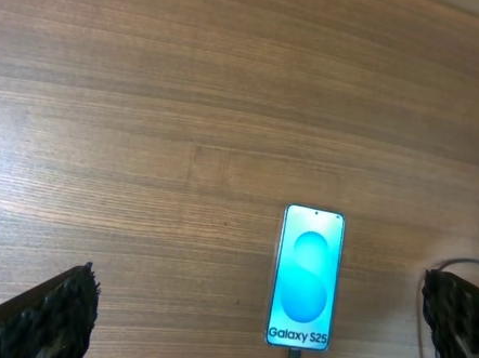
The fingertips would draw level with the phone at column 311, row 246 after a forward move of 0.233 meters.
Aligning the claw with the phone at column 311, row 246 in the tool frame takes 0.048 meters to the right and 0.176 meters down.
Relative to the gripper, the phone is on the right.
